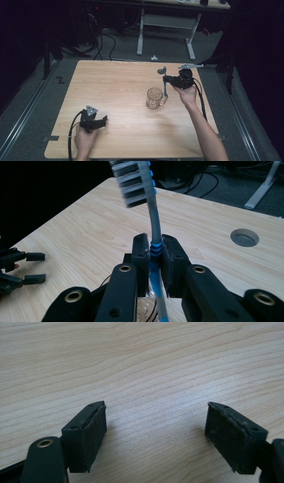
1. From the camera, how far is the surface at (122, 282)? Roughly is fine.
It's roughly 6 cm from the lens.
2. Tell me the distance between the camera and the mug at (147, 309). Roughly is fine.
The depth is 25 cm.
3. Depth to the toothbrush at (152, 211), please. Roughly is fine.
Around 9 cm.
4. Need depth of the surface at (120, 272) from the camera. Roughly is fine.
Maybe 7 cm.
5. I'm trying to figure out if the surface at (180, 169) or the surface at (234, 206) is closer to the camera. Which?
The surface at (234, 206), I think.
